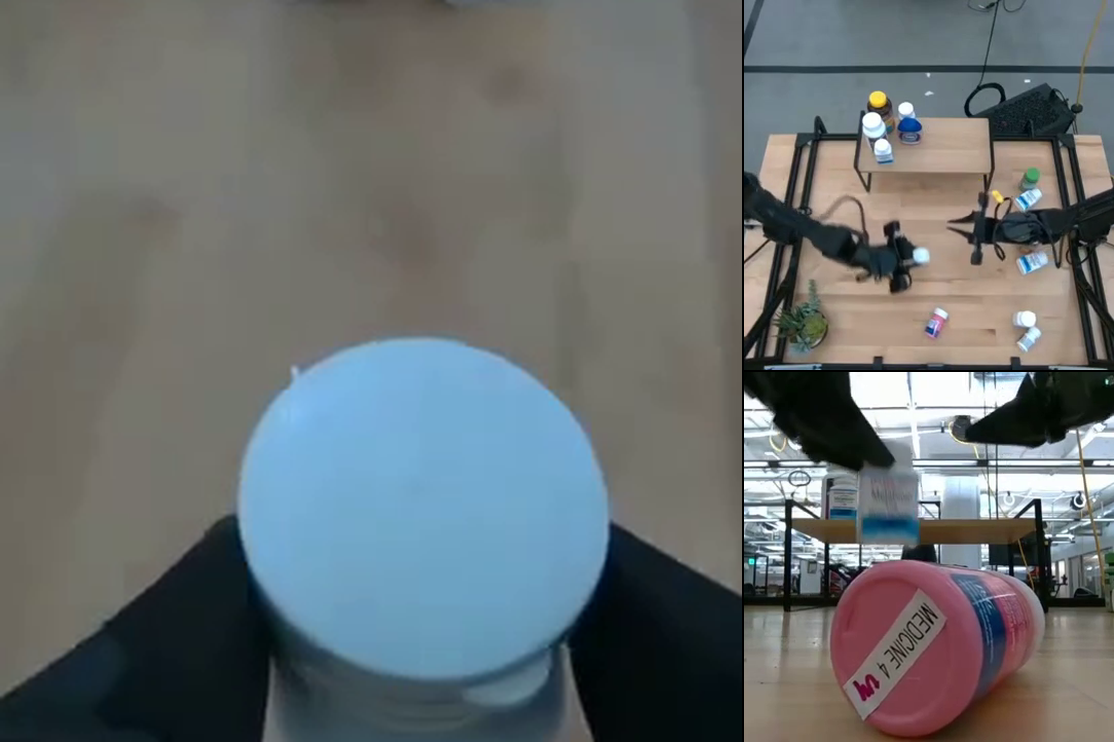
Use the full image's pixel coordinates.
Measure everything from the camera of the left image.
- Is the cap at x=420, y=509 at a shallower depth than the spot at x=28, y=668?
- Yep
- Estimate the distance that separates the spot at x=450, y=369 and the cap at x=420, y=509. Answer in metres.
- 0.017 m
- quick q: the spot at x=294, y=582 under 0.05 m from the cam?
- Nope
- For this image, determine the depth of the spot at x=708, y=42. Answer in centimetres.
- 35.5 cm
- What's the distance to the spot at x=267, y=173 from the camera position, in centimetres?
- 32.3 cm
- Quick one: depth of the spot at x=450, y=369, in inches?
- 3.8 in
